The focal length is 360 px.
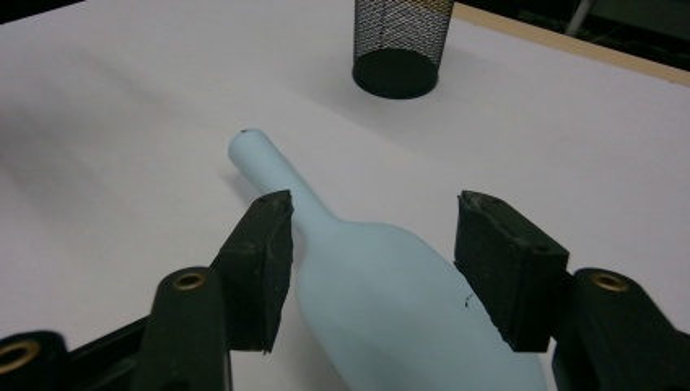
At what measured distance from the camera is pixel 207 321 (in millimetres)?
57

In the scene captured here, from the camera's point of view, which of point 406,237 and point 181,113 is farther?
point 181,113

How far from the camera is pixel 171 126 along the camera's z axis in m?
0.29

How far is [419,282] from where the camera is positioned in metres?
0.16

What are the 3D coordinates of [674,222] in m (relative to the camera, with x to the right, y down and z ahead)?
(0.218, 0.018, 0.232)

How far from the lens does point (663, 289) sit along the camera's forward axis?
0.20m

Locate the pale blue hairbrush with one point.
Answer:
(383, 300)

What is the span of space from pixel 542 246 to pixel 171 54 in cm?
40.1

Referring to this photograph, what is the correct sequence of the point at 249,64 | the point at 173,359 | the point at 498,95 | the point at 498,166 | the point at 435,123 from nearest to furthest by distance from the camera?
the point at 173,359 < the point at 498,166 < the point at 435,123 < the point at 498,95 < the point at 249,64

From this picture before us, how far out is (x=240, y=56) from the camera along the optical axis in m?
0.37

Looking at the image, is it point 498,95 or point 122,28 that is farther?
point 122,28

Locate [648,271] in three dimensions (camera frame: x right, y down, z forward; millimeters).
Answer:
(180, 45, 208)

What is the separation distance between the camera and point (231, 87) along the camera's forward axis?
1.081 ft

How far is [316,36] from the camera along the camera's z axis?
1.299ft

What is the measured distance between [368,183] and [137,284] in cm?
15.6

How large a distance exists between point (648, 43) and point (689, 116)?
67.60 inches

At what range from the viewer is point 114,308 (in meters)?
0.19

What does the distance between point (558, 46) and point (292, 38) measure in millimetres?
324
